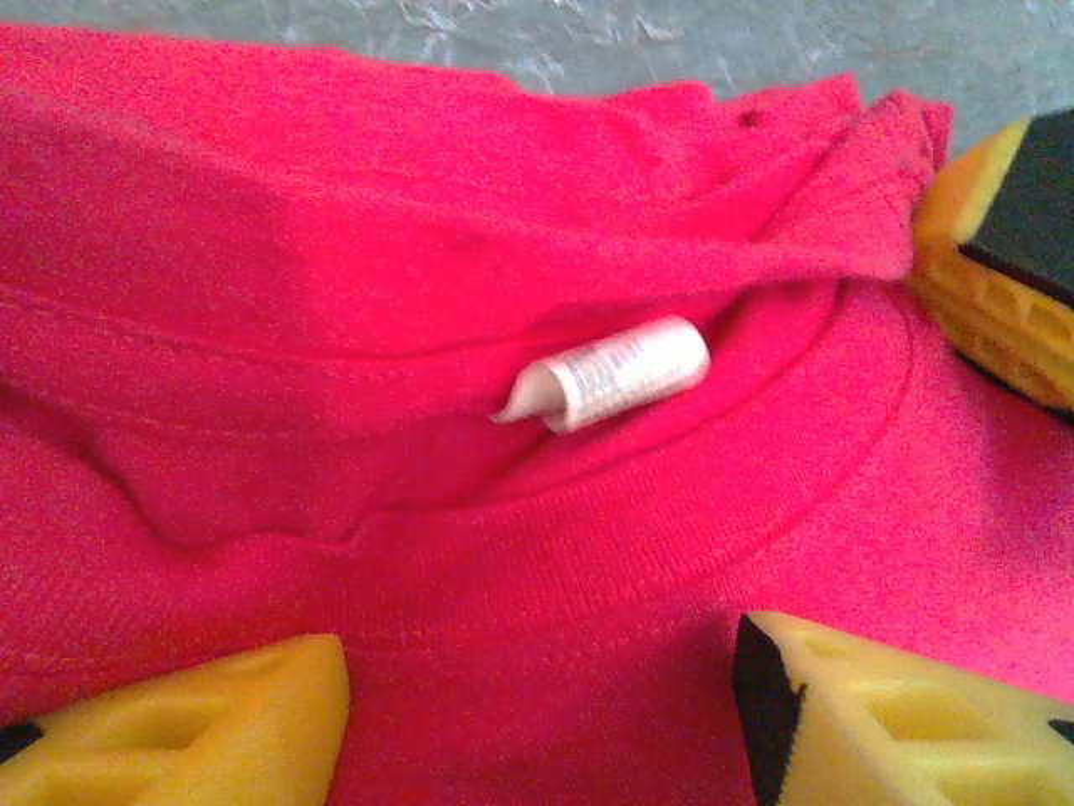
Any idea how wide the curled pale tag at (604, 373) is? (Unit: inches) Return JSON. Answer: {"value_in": 0.5}
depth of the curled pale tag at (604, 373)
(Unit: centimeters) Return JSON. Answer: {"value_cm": 10.8}
